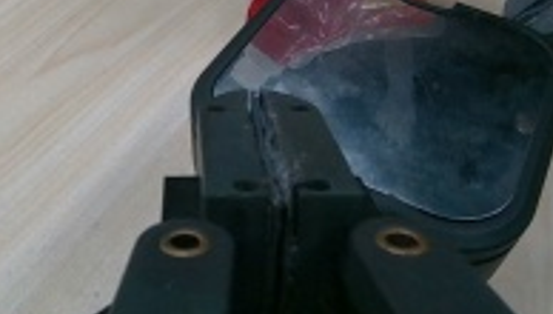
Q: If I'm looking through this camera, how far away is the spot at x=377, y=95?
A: 124 millimetres
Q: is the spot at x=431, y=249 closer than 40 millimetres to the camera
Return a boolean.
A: false
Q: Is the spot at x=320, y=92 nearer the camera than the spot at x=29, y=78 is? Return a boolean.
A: true
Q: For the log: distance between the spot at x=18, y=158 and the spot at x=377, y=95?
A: 156 millimetres
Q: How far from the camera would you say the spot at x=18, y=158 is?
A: 227 millimetres
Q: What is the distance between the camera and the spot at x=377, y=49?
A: 137 millimetres
